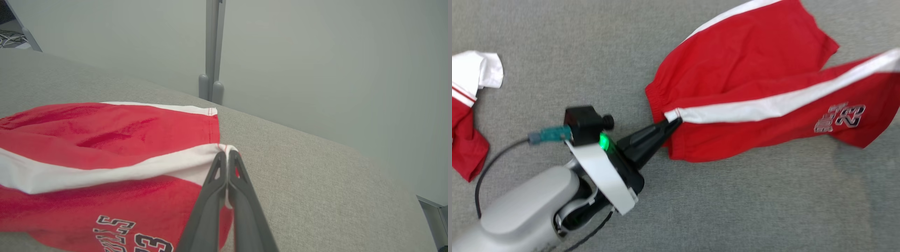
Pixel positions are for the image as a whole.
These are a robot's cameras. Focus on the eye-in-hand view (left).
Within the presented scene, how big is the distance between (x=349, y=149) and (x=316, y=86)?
258mm

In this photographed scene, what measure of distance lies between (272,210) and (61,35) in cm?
111.7

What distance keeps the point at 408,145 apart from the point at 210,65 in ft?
2.236

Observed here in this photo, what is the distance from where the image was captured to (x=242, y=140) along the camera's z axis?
28.8 centimetres

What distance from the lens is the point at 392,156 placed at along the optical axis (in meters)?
0.554

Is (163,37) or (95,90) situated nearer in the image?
(95,90)

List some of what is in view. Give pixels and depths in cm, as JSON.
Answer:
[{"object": "grey post", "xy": [211, 52], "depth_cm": 57.9}]

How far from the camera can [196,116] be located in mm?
310

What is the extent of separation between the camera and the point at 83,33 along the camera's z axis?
27.57 inches

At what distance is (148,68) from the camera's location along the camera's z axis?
0.715 meters

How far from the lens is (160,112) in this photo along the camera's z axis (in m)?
0.296

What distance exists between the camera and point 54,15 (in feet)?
2.233

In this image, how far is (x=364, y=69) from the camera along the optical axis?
428 millimetres

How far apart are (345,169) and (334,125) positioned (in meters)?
0.342

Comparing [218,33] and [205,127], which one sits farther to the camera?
[218,33]

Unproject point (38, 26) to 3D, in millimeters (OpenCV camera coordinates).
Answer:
(-867, -533, 752)

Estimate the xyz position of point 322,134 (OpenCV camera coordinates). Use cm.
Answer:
(34.8, -1.8, 60.5)
